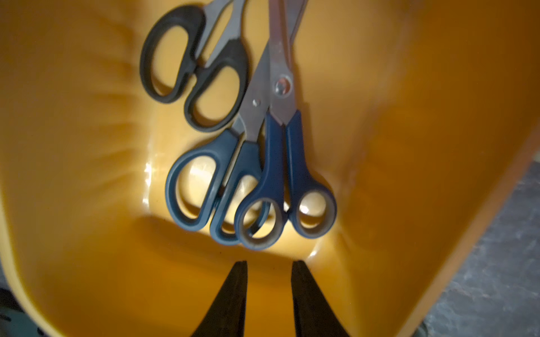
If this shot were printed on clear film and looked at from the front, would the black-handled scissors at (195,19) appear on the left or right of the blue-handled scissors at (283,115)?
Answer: left
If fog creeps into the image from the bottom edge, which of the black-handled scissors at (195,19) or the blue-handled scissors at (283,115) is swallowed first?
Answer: the blue-handled scissors
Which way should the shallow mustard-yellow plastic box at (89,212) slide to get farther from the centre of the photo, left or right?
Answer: left
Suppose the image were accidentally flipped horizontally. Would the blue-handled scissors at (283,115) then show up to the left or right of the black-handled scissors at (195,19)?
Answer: left
